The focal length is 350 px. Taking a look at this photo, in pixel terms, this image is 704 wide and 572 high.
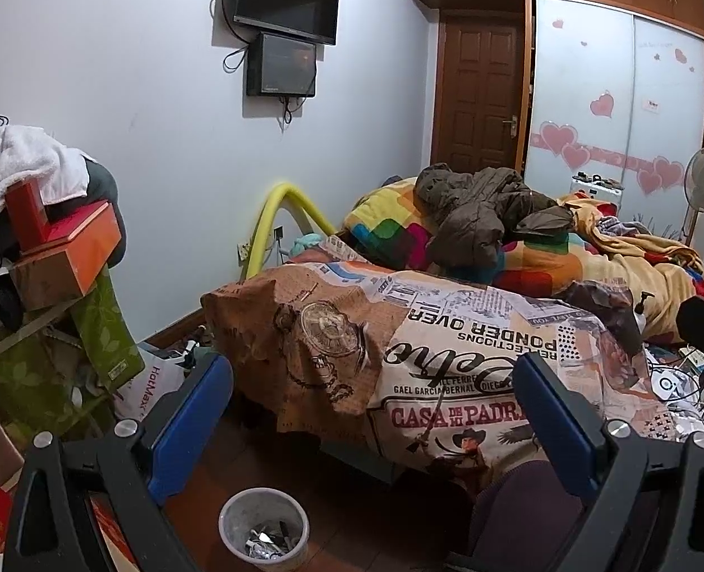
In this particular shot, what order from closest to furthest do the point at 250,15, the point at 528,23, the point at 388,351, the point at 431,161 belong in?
1. the point at 388,351
2. the point at 250,15
3. the point at 528,23
4. the point at 431,161

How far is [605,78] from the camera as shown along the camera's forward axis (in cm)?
156.3

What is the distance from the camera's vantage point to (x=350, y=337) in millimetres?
670

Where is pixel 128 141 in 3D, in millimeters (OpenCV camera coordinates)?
(-760, -462, 903)

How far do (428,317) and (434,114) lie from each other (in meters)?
2.836

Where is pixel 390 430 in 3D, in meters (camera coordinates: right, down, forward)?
(0.065, 0.260, 0.577)

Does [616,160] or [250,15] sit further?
[616,160]

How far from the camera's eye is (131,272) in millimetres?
1069

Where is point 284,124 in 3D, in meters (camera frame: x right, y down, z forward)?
(-0.339, -0.775, 1.515)

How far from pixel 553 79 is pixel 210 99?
2191mm

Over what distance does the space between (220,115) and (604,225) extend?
1.514 meters

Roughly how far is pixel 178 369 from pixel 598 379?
1135 millimetres

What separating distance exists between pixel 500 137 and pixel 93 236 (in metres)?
3.089

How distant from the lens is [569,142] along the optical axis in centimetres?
191.3

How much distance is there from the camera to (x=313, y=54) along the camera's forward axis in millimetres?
1398

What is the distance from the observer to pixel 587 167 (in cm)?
191.0

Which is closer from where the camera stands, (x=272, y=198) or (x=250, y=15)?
(x=250, y=15)

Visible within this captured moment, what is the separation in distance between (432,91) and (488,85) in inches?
21.61

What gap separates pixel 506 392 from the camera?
1.766 feet

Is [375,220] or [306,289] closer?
[306,289]

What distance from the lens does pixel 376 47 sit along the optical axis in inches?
76.59

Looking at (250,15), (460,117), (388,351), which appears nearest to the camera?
(388,351)

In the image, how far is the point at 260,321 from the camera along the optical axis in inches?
27.99
